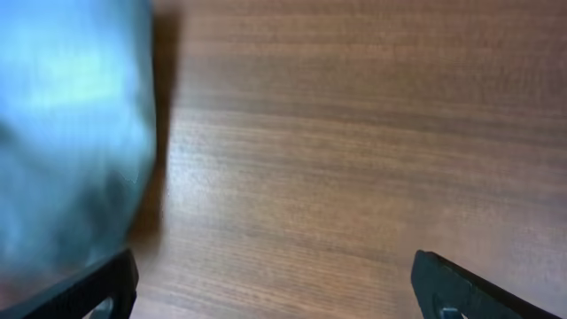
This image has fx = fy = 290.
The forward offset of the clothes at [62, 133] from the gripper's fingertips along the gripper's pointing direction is 188 mm.
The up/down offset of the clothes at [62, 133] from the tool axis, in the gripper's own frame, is 21 mm down.
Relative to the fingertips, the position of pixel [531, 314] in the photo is lower.
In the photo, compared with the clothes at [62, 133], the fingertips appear lower.
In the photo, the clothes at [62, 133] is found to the left of the gripper.
